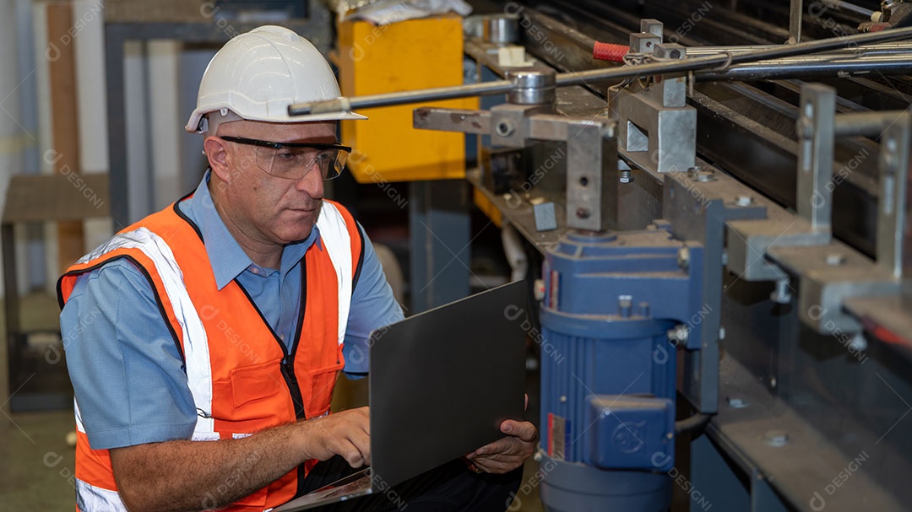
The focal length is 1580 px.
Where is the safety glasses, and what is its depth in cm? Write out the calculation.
Position in the image: (296, 158)
Edges: (219, 137), (344, 163)
Size in the image = √((344 − 219)² + (163 − 137)²) = 128 px
True size ≈ 19.7 cm
Depth = focal length × true size / size in the image = 1580 × 19.7 / 128 = 243.2 cm
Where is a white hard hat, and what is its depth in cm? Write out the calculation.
Position in the image: (266, 78)
Edges: (201, 83), (333, 75)
Size in the image = √((333 − 201)² + (83 − 75)²) = 132 px
True size ≈ 20.7 cm
Depth = focal length × true size / size in the image = 1580 × 20.7 / 132 = 247.8 cm
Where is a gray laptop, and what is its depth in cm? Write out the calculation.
Position in the image: (436, 390)
Edges: (292, 511), (527, 288)
Size in the image = √((527 − 292)² + (511 − 288)²) = 324 px
True size ≈ 43.0 cm
Depth = focal length × true size / size in the image = 1580 × 43.0 / 324 = 209.7 cm
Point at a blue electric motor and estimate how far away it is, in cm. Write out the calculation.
Position in the image: (611, 368)
Edges: (600, 510), (627, 231)
Size in the image = √((627 − 600)² + (510 − 231)²) = 280 px
True size ≈ 34.5 cm
Depth = focal length × true size / size in the image = 1580 × 34.5 / 280 = 194.7 cm
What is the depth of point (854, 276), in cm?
172.7
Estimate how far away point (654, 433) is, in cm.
193.0
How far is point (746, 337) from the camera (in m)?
2.123
